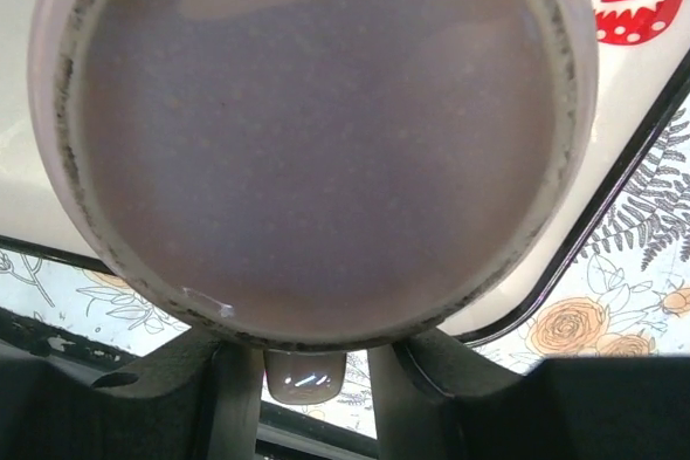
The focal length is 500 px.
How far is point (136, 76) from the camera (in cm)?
7.1
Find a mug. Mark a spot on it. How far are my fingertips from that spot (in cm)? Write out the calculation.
Where the fingertips would meet: pixel (318, 280), depth ≈ 14.9 cm
Mug: pixel (311, 94), depth ≈ 7.4 cm
Ahead = object depth - fingertip depth = 7.4 - 14.9 = -7.5 cm
Right of the fingertips ≈ 0.0 cm
Down from the fingertips ≈ -3.7 cm
Total distance = √(ahead² + right² + down²) = √((-7.5)² + 0.0² + (-3.7)²) = 8.4 cm
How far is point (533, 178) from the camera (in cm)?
8.3
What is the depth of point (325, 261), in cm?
8.6
